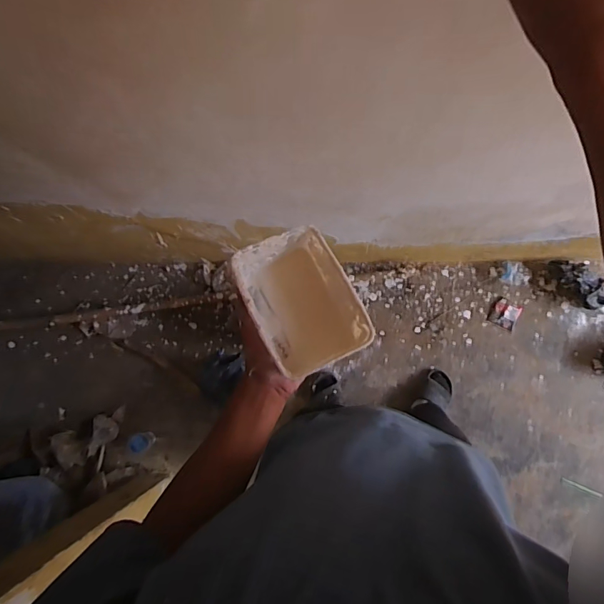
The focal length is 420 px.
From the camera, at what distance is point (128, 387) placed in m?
1.417

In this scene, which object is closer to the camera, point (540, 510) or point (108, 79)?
point (108, 79)

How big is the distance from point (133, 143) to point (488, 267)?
3.867 feet

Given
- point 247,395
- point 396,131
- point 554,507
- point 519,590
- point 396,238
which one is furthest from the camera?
point 554,507

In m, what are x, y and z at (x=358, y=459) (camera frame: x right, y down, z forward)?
(0.057, 0.161, 0.429)

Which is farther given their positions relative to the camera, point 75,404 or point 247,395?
point 75,404

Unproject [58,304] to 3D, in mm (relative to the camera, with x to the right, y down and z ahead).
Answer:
(-845, 9, 1462)

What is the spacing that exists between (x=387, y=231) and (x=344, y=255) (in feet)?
0.645

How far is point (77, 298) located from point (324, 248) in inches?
50.16

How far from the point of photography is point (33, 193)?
0.873m

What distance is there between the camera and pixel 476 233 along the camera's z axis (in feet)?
3.557

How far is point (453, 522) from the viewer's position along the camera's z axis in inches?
12.02

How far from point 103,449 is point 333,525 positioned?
4.201 feet

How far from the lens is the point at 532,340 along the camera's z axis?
136.8 cm

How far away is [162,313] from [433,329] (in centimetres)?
91.4

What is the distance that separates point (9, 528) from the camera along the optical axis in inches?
46.50

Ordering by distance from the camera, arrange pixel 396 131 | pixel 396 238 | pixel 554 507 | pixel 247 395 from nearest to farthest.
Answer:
1. pixel 247 395
2. pixel 396 131
3. pixel 396 238
4. pixel 554 507

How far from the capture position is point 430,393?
1.337 meters

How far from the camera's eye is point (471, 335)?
1394 mm

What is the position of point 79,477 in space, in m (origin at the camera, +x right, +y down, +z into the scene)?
(-0.696, 0.551, 1.316)

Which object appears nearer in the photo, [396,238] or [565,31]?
[565,31]

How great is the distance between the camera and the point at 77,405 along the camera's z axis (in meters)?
1.415

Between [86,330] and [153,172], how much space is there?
0.894 m
